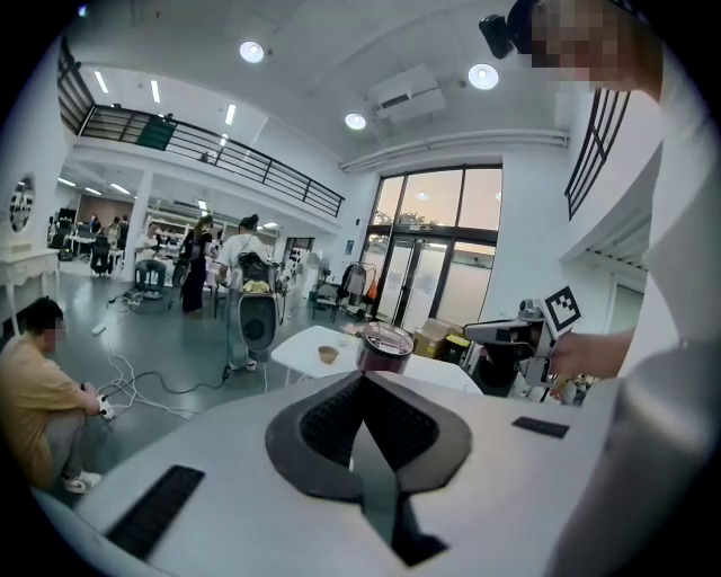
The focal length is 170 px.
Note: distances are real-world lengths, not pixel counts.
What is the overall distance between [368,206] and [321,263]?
2.267 metres

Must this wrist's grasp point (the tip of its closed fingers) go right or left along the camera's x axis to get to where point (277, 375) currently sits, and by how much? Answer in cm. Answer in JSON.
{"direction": "left", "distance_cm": 89.4}

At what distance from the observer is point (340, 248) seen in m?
5.386

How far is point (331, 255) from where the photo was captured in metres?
5.632

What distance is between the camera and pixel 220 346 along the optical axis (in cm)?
165.6

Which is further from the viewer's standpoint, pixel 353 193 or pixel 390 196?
pixel 353 193

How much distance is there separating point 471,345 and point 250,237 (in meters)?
3.508

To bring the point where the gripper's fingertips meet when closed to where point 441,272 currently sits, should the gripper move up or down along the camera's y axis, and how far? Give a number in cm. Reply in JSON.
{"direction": "up", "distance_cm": 43.3}

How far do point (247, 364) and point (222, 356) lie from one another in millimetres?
372

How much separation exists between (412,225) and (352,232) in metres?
1.939

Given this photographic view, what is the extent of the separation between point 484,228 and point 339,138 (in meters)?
5.086

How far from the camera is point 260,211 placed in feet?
15.764

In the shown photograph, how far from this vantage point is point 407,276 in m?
4.113

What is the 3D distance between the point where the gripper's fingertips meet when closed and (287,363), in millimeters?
766

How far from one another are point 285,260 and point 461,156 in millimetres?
8290

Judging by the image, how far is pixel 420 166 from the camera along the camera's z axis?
4032 millimetres

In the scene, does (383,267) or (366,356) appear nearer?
(366,356)

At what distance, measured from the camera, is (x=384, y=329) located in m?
0.855

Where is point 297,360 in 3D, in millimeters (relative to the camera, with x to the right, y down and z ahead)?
(-314, 350, 772)

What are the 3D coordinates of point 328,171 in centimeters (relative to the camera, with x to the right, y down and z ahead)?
(-113.0, -395.2, 502.4)

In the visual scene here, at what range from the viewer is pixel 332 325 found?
364.1cm

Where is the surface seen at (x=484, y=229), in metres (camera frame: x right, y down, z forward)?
(2.574, -1.252, 3.011)

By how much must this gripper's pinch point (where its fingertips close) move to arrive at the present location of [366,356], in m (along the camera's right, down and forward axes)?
(0.013, 0.245, 0.609)

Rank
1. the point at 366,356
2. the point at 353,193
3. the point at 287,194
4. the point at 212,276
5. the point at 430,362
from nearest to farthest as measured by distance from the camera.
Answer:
the point at 366,356 → the point at 430,362 → the point at 212,276 → the point at 287,194 → the point at 353,193

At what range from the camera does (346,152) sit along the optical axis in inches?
195.82

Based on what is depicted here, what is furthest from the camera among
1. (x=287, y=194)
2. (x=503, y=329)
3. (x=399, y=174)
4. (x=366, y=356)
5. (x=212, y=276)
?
(x=399, y=174)

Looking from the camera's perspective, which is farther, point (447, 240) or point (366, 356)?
point (447, 240)
